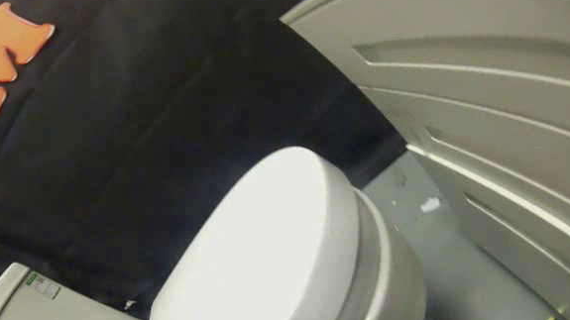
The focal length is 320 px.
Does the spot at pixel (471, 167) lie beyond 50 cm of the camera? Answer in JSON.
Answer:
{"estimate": false}
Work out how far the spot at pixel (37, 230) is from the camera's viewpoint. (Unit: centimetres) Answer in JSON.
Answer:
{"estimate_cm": 97.1}
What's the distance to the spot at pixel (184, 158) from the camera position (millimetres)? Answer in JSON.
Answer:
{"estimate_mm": 1051}
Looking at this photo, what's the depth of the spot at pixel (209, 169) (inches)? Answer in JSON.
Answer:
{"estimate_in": 43.1}
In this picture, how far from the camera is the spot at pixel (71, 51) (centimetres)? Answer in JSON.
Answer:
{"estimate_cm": 79.2}
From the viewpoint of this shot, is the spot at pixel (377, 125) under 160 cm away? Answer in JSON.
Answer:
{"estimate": true}
